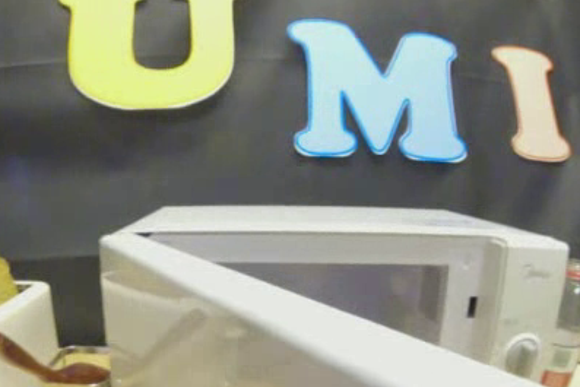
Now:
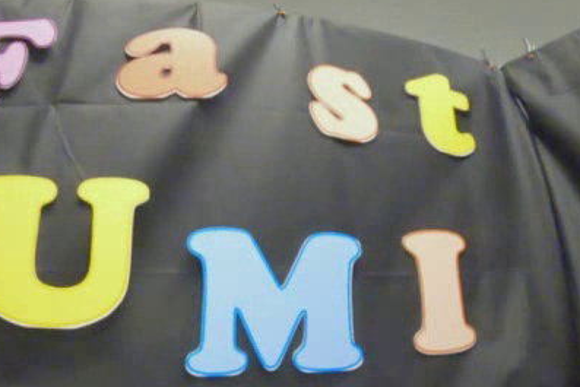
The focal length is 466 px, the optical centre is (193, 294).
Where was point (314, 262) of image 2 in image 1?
[413, 57]
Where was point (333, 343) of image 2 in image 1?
[437, 134]
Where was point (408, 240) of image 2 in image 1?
[498, 52]
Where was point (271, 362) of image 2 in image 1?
[378, 146]
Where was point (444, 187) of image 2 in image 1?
[526, 17]
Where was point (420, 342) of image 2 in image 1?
[518, 146]
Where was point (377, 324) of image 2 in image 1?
[477, 123]
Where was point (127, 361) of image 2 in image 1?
[234, 143]
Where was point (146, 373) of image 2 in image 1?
[255, 154]
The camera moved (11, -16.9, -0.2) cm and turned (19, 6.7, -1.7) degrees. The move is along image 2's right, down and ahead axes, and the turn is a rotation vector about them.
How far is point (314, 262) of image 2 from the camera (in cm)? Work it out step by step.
Same point in image 1: (413, 57)
Lens distortion: too large to triangulate
Depth by eye ~ 94.8 cm
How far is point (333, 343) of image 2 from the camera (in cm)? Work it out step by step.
Same point in image 1: (437, 134)
Lens distortion: too large to triangulate
Depth by eye ~ 92.4 cm
